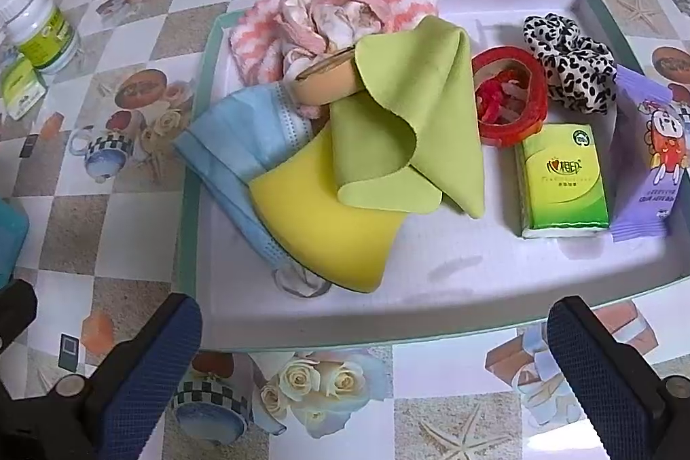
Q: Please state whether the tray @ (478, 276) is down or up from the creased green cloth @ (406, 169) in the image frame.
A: down
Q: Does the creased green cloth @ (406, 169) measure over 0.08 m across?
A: no
